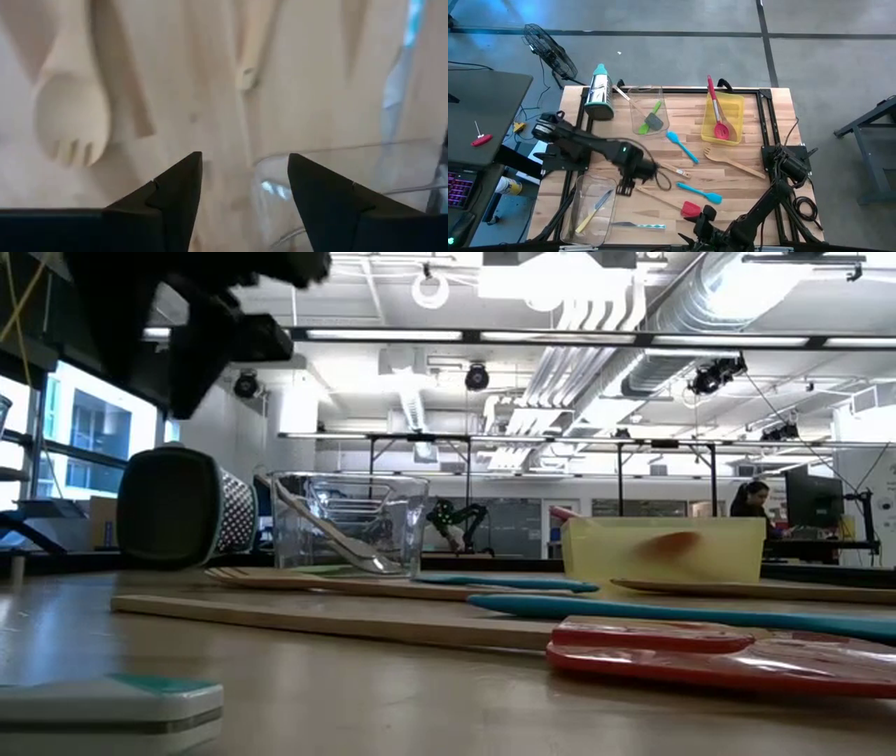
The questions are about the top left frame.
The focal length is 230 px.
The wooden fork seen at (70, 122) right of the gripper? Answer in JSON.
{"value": false}
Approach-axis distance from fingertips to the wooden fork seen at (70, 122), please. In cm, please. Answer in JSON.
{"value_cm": 9.3}
